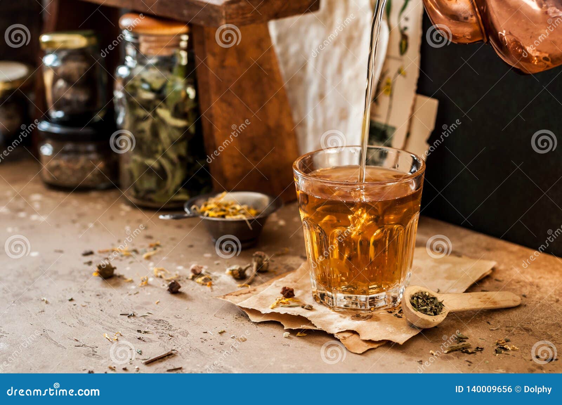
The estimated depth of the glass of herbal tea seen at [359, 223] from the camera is 0.593m.
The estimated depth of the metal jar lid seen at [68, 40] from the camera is 0.803m.
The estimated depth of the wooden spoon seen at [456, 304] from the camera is 0.609m.
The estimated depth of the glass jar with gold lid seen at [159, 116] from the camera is 0.760m.
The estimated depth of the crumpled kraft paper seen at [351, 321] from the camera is 0.601m.
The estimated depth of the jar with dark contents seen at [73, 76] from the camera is 0.817m.
